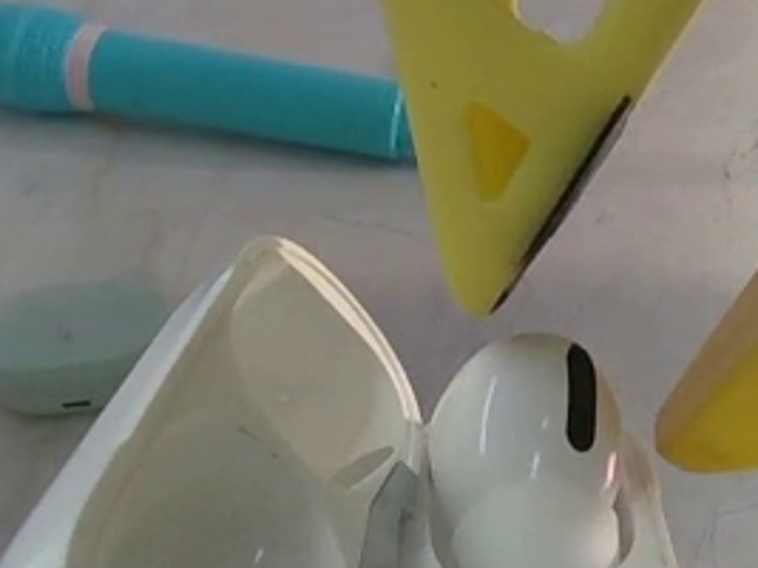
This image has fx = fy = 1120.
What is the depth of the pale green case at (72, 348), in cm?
37.0
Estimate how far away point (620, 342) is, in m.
0.391
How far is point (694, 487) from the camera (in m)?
0.341
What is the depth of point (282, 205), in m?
0.444
